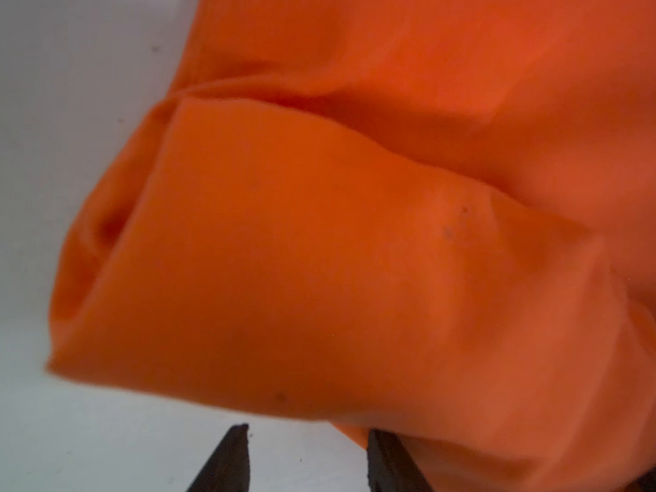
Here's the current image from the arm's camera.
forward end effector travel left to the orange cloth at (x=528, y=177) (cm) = 2.8
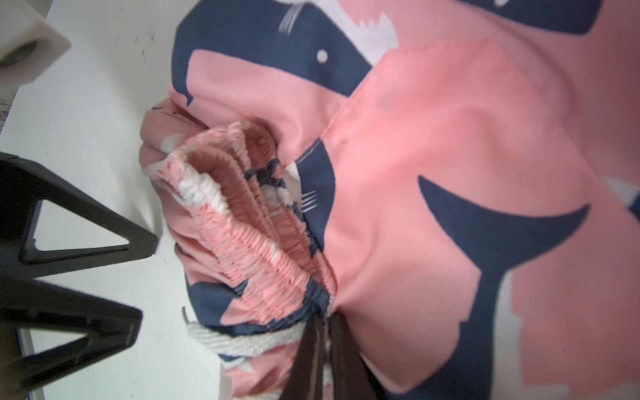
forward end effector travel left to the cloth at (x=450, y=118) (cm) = 1.2
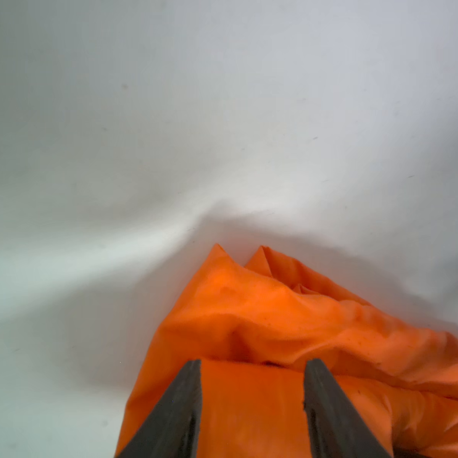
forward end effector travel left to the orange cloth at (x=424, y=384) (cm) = 6.4
